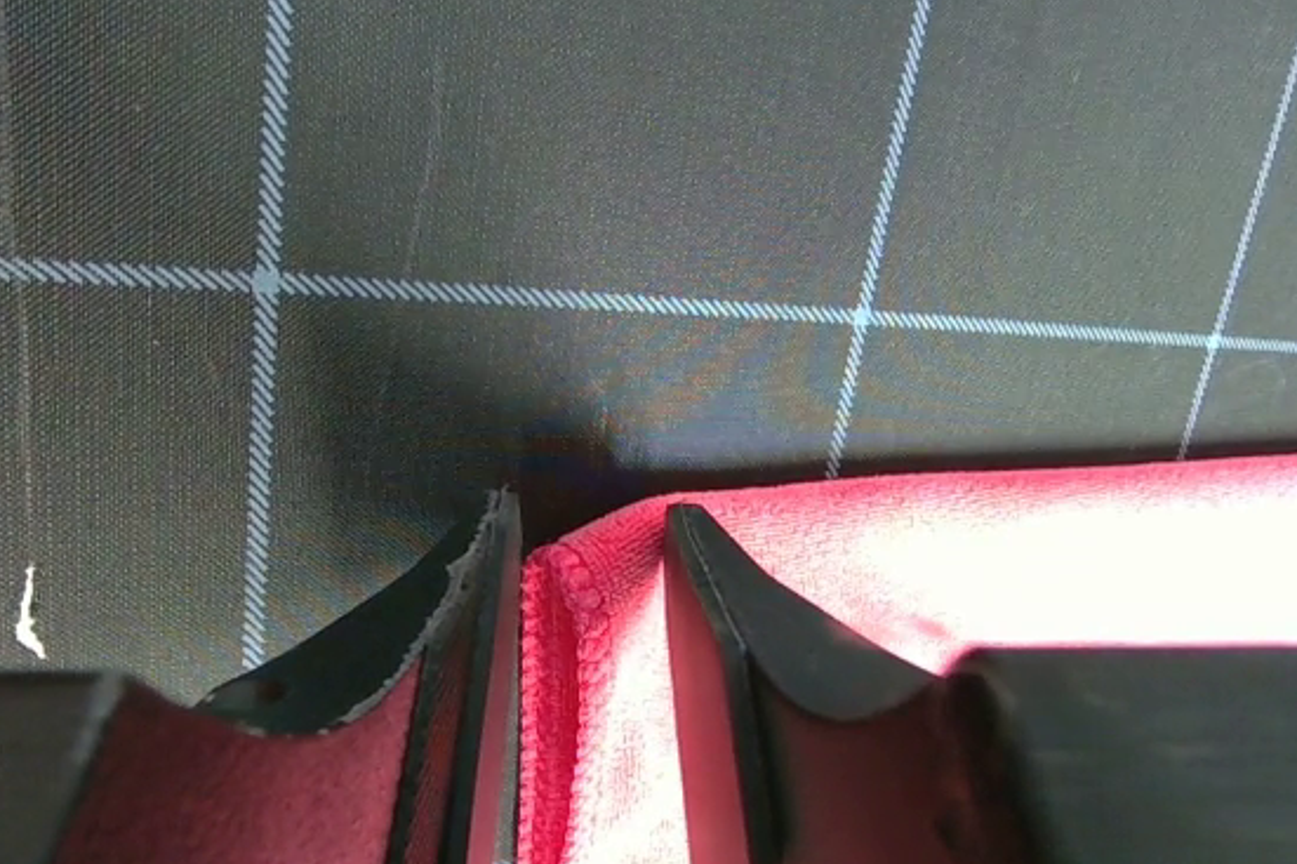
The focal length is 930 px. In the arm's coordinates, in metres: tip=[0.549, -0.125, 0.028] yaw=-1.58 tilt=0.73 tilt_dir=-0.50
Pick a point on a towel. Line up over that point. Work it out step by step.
Towel: pixel (1232, 549)
Going straight down, the gripper lands at: (588, 513)
Gap right in the picture: about 0.166 m
Gap up in the picture: about -0.033 m
Picture right, in the arm's axes = (cos(yaw), sin(yaw)) = (cos(-1.58), sin(-1.58)) = (-0.009, -1.000)
Picture up, in the arm's axes = (-sin(yaw), cos(yaw)) = (1.000, -0.009)
Move = gap right * picture right + gap up * picture up = 0.166 * (-0.009, -1.000) + (-0.033) * (1.000, -0.009) = (-0.034, -0.166) m
Target = tip + move = (0.549, -0.125) + (-0.034, -0.166) = (0.515, -0.291) m
Length of the move = sqrt((-0.034)^2 + (-0.166)^2) = 0.169 m
Lined up already (within 0.02 m)? 0.169 >= 0.02, so no
